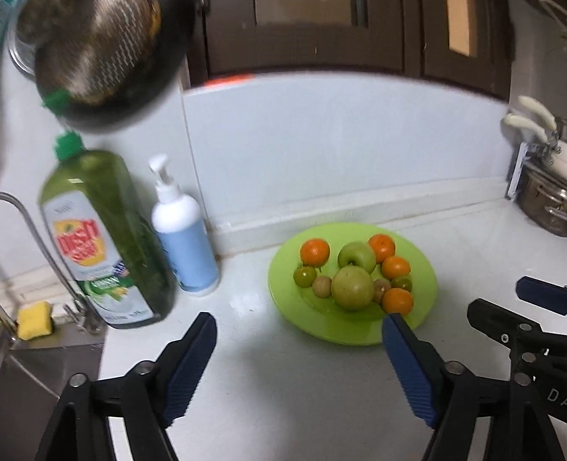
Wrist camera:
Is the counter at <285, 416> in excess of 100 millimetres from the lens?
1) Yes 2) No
1
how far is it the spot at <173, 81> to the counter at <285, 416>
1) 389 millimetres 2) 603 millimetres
1
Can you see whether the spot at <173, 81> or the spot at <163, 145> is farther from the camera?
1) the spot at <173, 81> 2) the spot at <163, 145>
2
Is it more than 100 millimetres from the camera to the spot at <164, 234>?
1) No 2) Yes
2
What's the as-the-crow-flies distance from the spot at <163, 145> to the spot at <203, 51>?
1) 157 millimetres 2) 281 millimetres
1
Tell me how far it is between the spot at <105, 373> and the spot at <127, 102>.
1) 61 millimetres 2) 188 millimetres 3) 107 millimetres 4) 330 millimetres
4
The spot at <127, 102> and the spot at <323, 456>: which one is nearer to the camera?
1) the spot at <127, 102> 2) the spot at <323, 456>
2
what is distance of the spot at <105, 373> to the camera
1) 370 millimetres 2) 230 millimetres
2
